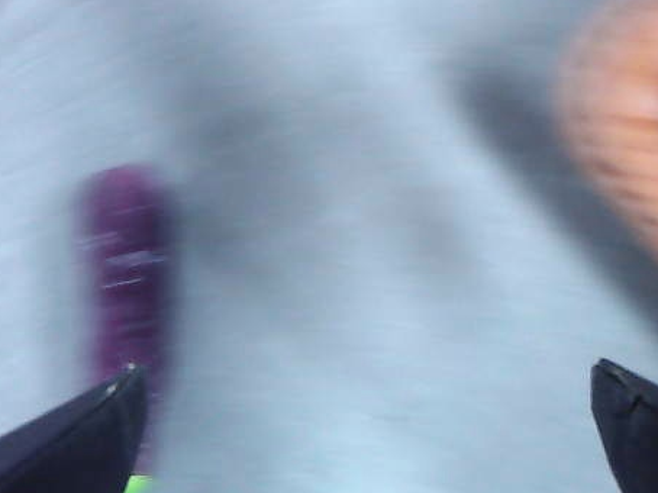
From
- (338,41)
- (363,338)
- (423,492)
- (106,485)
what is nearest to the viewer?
(106,485)

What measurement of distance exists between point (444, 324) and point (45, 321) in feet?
0.681

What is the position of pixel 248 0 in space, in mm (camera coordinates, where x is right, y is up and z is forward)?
(-47, 146, 397)

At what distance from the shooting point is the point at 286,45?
38.8 centimetres

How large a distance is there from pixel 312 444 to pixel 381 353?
0.057 m

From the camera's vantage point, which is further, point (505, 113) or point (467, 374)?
point (505, 113)

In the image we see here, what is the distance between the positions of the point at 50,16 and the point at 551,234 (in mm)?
316

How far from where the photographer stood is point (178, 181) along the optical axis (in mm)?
370

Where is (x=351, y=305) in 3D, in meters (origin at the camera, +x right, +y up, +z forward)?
(0.012, -0.031, 0.345)

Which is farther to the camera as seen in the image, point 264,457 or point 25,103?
point 25,103

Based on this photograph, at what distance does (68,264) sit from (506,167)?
0.794 feet

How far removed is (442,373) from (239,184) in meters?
0.150

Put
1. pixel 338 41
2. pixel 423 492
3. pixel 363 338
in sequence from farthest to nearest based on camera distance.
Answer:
pixel 338 41 → pixel 363 338 → pixel 423 492

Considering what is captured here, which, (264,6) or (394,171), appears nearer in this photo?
(394,171)

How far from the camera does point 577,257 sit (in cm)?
34.2

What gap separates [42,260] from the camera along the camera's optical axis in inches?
14.32

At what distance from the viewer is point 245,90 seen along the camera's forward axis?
15.03 inches

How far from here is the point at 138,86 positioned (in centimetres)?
38.7

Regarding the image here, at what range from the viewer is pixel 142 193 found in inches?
13.41

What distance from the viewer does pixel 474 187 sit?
0.357 meters

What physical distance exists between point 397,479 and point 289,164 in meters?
0.176

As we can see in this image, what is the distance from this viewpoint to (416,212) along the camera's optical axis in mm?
356

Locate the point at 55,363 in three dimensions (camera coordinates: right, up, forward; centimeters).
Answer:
(-13.9, -6.0, 34.8)
